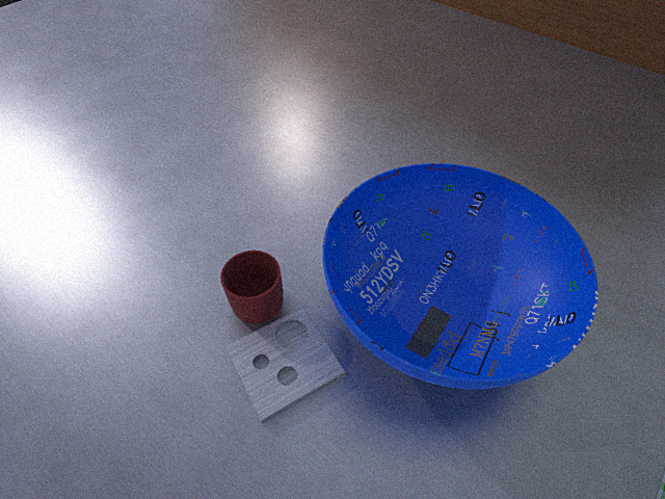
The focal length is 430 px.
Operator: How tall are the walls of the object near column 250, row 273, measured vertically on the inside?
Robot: 4.7 cm
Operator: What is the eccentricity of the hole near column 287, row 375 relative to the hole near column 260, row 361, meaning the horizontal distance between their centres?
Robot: 3.0 cm
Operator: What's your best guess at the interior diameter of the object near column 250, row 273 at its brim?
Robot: 5.4 cm
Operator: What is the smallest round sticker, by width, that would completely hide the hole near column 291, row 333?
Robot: 3.2 cm
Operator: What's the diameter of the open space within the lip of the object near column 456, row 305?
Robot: 23.7 cm
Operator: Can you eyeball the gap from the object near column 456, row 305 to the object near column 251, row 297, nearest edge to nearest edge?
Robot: 4.8 cm
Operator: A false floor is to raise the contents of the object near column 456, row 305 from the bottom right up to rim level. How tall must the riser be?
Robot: 8.6 cm
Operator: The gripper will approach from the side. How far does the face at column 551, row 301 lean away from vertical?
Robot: 40°
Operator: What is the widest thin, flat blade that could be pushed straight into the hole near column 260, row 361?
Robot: 1.5 cm
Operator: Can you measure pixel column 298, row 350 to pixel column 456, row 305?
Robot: 17.2 cm
